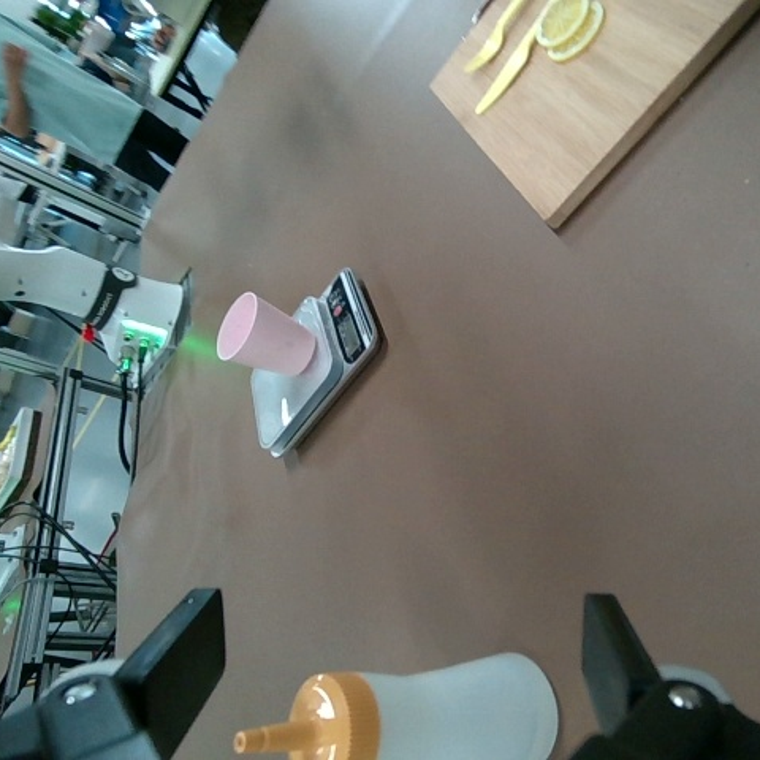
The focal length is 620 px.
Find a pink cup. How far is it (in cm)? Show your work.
Pixel: (260, 336)
Endpoints: (223, 319), (310, 362)
Apparent size = sqrt((310 - 223)**2 + (362 - 319)**2) = 97 px
Actual size ~ 10.3 cm
Distance from the camera = focal length * actual size / apparent size = 620 * 10.3 / 97 = 65.8 cm
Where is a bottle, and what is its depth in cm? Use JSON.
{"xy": [488, 708], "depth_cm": 35.9}
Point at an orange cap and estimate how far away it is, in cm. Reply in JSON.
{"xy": [334, 721], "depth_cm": 29.3}
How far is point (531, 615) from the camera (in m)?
0.416
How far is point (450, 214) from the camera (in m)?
0.639
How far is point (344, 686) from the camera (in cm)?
30.0
